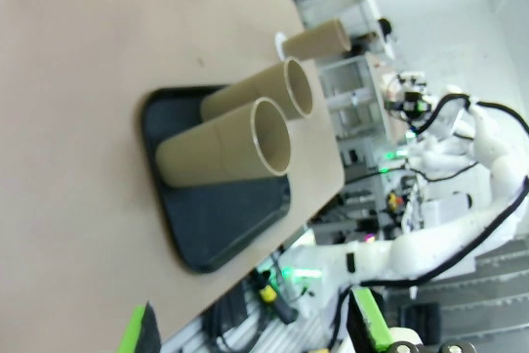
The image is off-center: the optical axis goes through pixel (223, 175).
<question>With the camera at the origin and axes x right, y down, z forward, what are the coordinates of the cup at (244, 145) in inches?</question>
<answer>(0.8, -1.2, 13.9)</answer>
